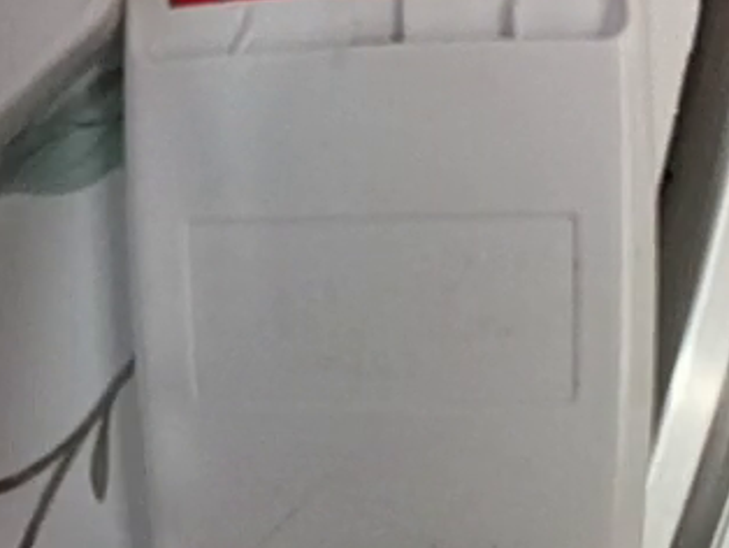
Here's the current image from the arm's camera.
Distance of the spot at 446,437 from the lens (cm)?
Roughly 7.4 centimeters.
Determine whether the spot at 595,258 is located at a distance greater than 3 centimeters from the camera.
yes
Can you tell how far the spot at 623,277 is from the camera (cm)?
The depth is 7.0 centimeters.
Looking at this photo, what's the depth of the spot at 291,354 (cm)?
That's 7.6 centimeters.
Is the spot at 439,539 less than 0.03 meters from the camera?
no
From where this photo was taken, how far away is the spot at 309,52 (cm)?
Approximately 7.3 centimeters.
